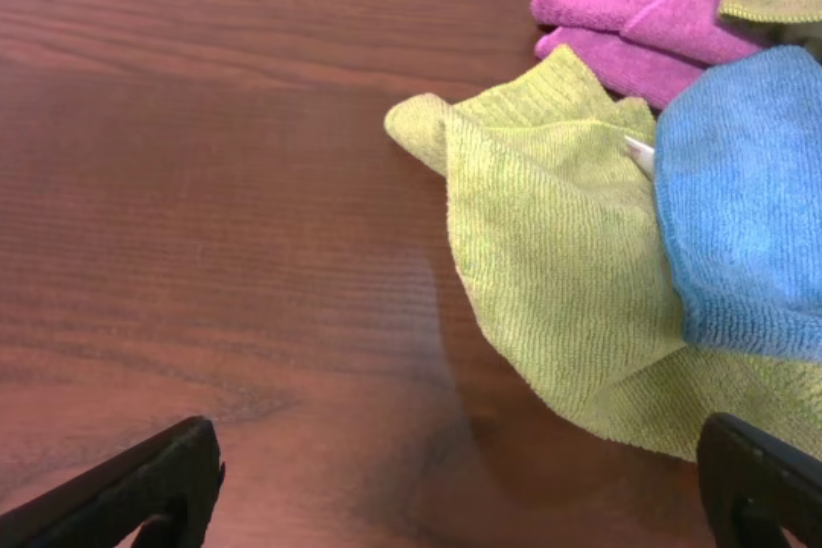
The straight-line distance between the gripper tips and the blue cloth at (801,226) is 16.4 centimetres.
